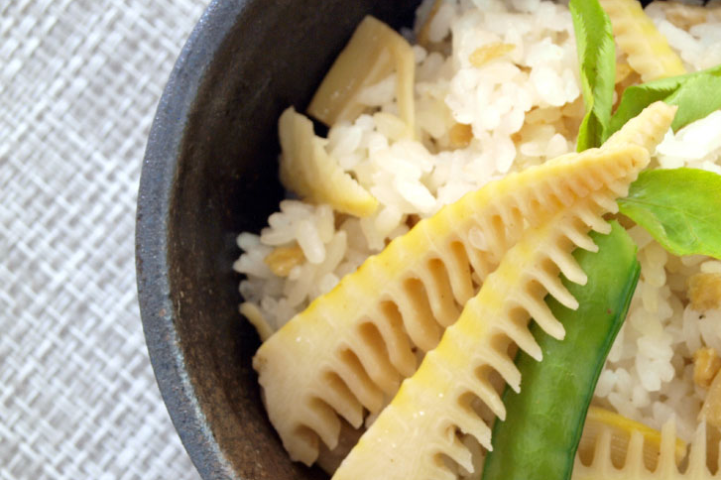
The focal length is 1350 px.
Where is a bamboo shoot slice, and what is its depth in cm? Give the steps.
Position in the image: (422, 291)
Opposite edges: (268, 413), (660, 103)
Apparent size = √((660 - 268)² + (413 - 103)²) = 500 px
True size ≈ 7.5 cm
Distance from the camera = focal length × true size / apparent size = 1350 × 7.5 / 500 = 20.2 cm
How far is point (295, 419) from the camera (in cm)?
20.9
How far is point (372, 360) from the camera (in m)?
0.204
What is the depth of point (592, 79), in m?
0.206
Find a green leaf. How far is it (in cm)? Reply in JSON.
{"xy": [715, 223], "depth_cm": 19.2}
